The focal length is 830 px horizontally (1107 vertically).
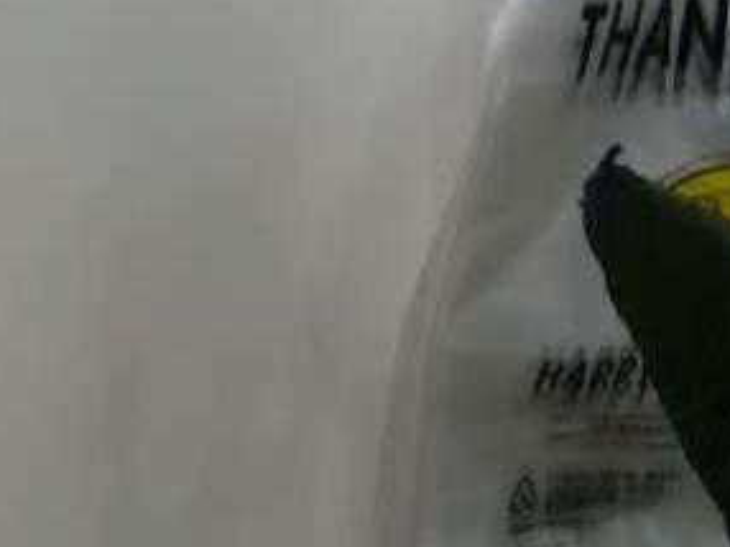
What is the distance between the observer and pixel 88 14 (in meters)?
0.42

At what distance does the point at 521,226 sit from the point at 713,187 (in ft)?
0.38

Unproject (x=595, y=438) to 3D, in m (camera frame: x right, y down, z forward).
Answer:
(0.124, 0.067, 0.505)

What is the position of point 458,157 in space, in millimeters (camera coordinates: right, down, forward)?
(50, -49, 484)

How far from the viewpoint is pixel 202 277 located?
0.47 metres

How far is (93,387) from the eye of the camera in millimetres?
481

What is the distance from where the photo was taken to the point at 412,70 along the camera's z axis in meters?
0.47

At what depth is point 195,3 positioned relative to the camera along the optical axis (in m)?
0.43

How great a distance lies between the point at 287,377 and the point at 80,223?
5.53 inches

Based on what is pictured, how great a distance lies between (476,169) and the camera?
1.341 feet

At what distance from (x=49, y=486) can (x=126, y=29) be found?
219mm

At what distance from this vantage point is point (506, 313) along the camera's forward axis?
458 mm

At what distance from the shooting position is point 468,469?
482 mm

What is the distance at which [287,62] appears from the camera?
45.1 centimetres

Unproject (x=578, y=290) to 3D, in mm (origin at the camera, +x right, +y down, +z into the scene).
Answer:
(108, 5, 471)

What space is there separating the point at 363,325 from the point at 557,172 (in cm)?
12.8

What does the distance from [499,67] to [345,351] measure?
168 millimetres

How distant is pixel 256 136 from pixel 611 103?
0.18 meters
